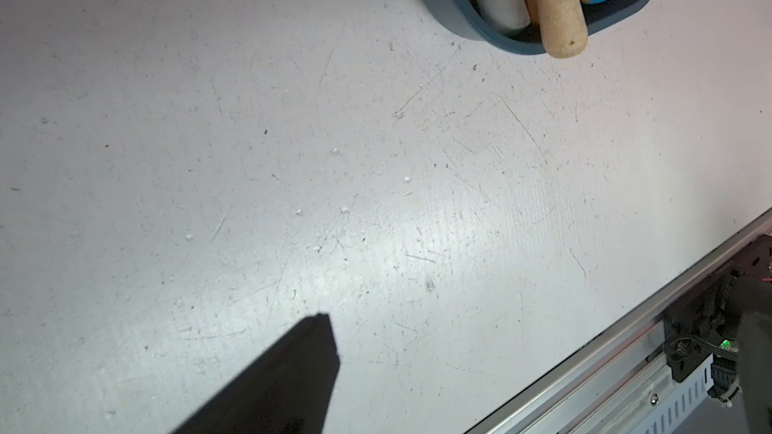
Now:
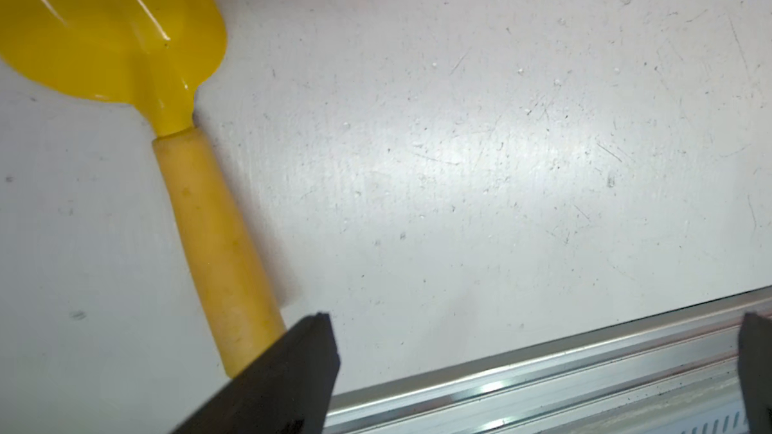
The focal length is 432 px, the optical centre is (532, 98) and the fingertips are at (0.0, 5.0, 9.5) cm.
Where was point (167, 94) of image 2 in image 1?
out of view
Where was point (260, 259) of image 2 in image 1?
out of view
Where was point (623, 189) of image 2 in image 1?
[445, 288]
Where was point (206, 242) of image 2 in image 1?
out of view
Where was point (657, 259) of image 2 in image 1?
[500, 340]
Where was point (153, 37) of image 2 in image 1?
out of view
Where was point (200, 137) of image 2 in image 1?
out of view
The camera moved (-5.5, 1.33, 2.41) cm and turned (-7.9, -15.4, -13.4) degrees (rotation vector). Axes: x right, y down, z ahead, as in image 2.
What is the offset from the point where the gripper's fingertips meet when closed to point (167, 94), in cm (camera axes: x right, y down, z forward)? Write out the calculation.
Match in image 1: out of view, so can't triangulate
Depth ≈ 16.7 cm
Right of the camera = (x − centre x) × depth ÷ focal length = (167 − 532) × 16.7 ÷ 432 = -14.1 cm
Down from the camera = (y − centre y) × depth ÷ focal length = (94 − 98) × 16.7 ÷ 432 = -0.2 cm
From the fingertips = (right, down, depth) − fingertips = (-14.1, -0.2, 16.7) − (0.0, 5.0, 9.5) = (-14.1, -5.2, 7.2) cm
Between the fingers? no
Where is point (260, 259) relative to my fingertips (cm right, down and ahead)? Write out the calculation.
Match in image 1: out of view, so can't triangulate
Depth ≈ 20.4 cm
Right of the camera ≈ -12.9 cm
Down from the camera ≈ 7.1 cm
From the fingertips = (right, down, depth) − fingertips = (-12.9, 7.1, 20.4) − (0.0, 5.0, 9.5) = (-12.9, 2.1, 10.9) cm
Between the fingers? no
